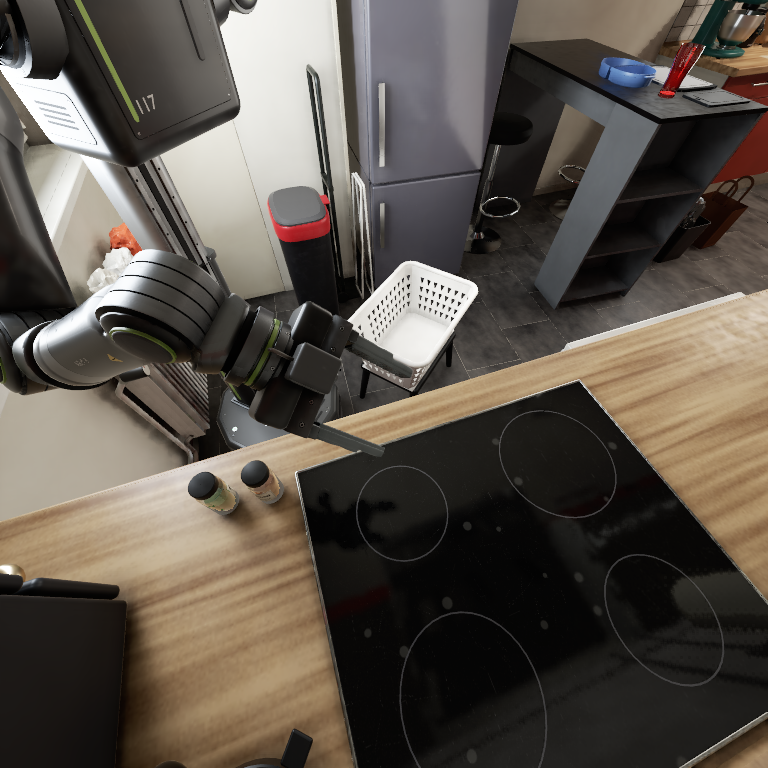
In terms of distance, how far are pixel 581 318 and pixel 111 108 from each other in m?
2.290

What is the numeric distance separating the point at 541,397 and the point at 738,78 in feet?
10.122

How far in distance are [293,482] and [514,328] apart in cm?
181.8

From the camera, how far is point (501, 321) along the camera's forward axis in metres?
2.063

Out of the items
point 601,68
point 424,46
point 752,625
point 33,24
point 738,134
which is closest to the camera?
point 33,24

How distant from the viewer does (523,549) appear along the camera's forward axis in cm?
50.5

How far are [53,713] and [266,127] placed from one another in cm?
192.3

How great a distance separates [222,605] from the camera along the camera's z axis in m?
0.469

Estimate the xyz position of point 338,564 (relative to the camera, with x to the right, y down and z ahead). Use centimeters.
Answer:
(-6.8, 27.0, 49.4)

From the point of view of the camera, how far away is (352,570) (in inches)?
19.28

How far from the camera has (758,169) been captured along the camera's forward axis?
281.5cm

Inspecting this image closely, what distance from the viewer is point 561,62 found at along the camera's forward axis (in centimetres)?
176.5

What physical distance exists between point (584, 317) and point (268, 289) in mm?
2034

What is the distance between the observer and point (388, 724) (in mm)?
397

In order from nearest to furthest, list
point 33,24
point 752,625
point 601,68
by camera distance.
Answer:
point 33,24 < point 752,625 < point 601,68

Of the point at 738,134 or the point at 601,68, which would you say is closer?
the point at 738,134

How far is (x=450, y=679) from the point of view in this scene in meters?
0.421

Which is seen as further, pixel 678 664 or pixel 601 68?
pixel 601 68

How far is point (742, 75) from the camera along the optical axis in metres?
2.051

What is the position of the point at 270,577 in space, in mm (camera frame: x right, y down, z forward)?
(-168, 287, 489)

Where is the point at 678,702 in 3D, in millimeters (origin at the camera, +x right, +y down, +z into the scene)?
(364, 394, 408)

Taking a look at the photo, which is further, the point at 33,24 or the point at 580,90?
the point at 580,90

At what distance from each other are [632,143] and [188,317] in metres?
1.971
